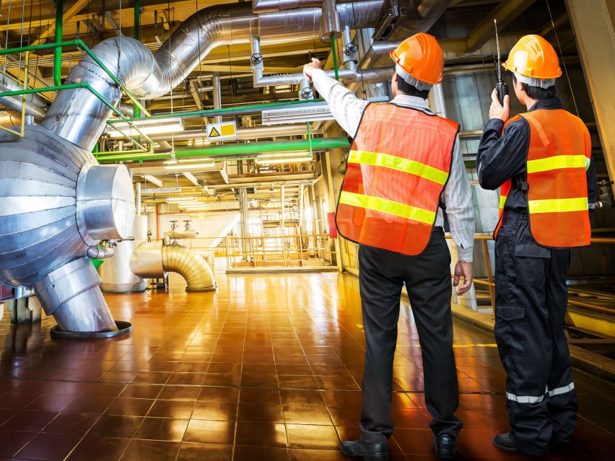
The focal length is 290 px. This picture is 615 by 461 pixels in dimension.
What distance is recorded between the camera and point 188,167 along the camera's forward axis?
806cm

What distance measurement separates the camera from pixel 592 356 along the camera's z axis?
2.69m

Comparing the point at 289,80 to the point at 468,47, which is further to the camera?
the point at 468,47

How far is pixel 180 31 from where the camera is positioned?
4137mm

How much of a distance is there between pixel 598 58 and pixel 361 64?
117 inches

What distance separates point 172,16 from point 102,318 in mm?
5770

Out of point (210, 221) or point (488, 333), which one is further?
point (210, 221)

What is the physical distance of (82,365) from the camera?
2.71 m

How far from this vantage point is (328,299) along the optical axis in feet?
19.1

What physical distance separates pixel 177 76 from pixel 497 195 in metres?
6.80

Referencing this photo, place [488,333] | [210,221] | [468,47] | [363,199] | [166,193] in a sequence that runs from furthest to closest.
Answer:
1. [210,221]
2. [166,193]
3. [468,47]
4. [488,333]
5. [363,199]

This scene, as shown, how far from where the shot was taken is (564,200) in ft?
5.13

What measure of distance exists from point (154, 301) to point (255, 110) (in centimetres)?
444

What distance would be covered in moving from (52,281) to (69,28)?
5.99 m

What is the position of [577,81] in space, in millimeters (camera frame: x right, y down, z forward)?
(6236, -3494, 7130)

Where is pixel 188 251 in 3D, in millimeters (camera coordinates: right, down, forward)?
(-2905, 496, 6662)

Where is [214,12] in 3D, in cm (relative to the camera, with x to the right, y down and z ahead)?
(-139, -321, 405)

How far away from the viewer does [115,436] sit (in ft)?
5.51

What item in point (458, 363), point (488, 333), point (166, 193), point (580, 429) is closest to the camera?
point (580, 429)

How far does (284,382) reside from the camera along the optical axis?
7.97 feet

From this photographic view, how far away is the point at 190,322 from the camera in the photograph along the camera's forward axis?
13.9ft

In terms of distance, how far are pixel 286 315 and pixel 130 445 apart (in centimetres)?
311

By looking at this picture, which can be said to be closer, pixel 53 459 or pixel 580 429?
pixel 53 459
